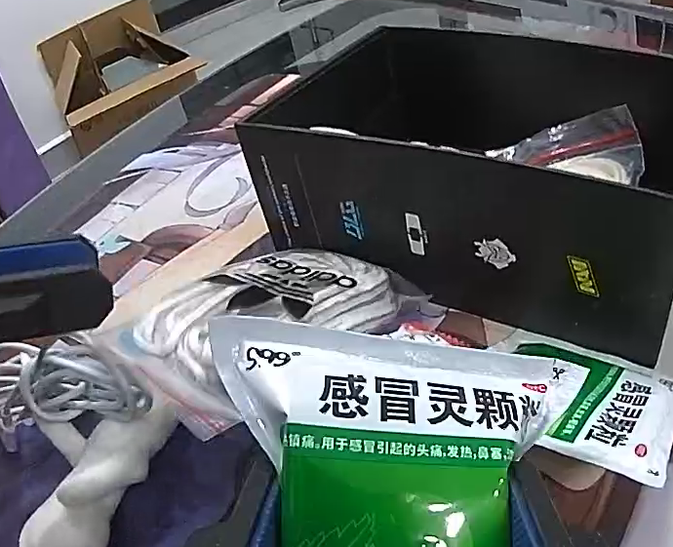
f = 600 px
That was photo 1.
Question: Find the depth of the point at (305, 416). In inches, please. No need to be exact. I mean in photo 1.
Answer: The point at (305, 416) sits about 4 inches away.

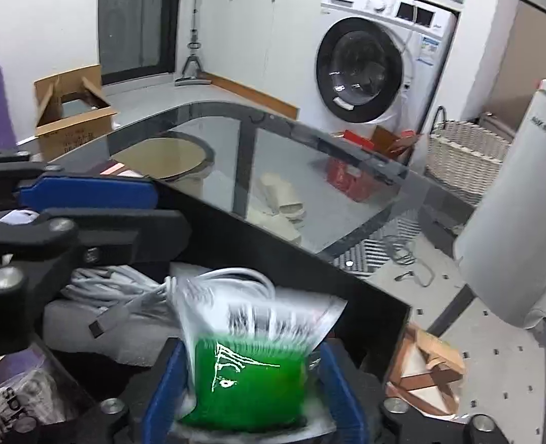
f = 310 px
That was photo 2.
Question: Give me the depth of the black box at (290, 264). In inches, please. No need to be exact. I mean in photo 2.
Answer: About 7 inches from the camera.

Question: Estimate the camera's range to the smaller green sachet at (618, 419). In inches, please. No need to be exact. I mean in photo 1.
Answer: Looks like 6 inches.

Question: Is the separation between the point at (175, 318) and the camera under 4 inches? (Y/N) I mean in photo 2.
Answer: N

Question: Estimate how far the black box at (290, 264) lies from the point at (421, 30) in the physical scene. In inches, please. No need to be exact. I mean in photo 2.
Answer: It's about 49 inches.

